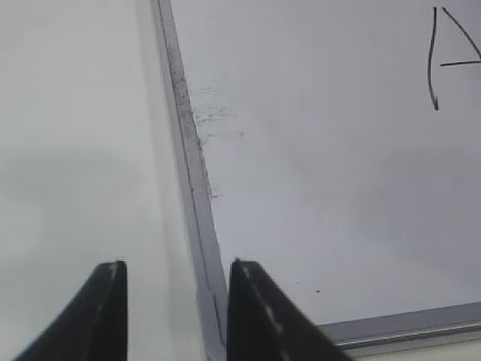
Prompt: How far does the hand have to reach forward to get level with the thin black stroke at [447, 11]?
Response: Something like 375 millimeters.

Prompt: Is the thin black stroke at [447, 11] to the gripper's left or to its right?
Response: The answer is right.

